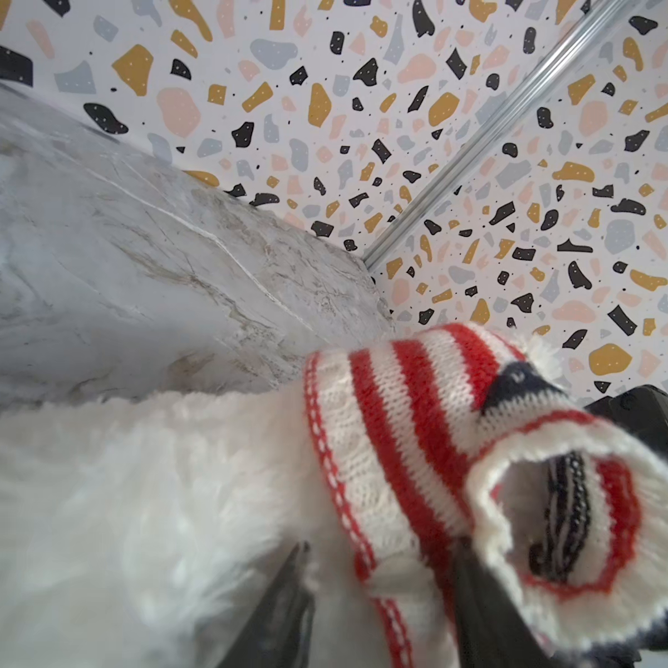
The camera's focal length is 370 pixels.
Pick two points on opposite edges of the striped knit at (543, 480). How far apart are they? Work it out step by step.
Real size ≈ 6.8 cm
Endpoints: (342, 524), (655, 456)
Apparent size = √((655 - 342)² + (524 - 456)²) = 320 px
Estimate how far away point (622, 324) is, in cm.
68.5
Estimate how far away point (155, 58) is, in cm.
46.9
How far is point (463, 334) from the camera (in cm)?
10.6
